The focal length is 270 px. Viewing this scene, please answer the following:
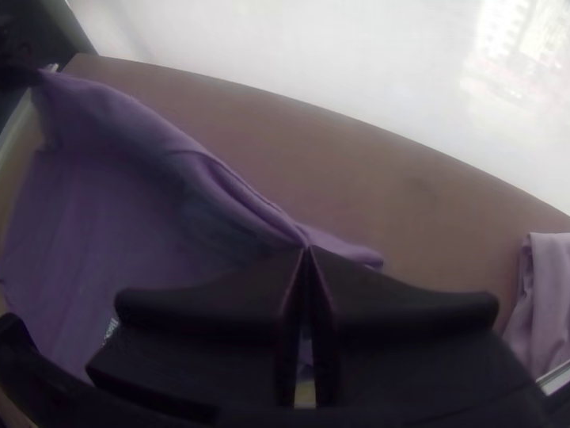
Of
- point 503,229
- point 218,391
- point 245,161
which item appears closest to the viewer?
point 218,391

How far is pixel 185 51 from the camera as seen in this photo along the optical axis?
1.606ft

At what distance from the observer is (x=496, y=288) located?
0.519 feet

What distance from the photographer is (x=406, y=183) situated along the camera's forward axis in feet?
0.663

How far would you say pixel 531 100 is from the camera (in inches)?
7.94

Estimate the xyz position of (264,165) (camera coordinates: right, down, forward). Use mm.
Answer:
(-18, -43, 236)

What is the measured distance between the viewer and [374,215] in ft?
0.660

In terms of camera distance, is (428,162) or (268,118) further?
(268,118)

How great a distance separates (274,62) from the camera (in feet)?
1.313

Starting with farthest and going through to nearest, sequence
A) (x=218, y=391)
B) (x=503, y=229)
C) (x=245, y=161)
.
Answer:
(x=245, y=161) > (x=503, y=229) > (x=218, y=391)

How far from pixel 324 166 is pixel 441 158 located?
102 mm

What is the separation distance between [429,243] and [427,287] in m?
0.033

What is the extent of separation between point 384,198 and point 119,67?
0.487m

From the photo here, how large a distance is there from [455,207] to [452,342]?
183mm

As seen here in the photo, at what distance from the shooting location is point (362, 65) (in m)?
0.325

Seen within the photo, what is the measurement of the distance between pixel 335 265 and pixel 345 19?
34.1cm

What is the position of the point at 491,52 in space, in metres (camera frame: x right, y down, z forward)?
(0.227, -0.173, 0.195)

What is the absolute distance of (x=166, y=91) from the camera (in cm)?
30.7

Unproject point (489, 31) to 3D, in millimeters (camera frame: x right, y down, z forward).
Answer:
(215, -188, 176)

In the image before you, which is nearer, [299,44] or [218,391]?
[218,391]

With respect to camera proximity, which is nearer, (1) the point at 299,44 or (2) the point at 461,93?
(2) the point at 461,93

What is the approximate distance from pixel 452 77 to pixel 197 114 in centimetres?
31.2

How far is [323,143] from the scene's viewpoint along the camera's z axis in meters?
0.230
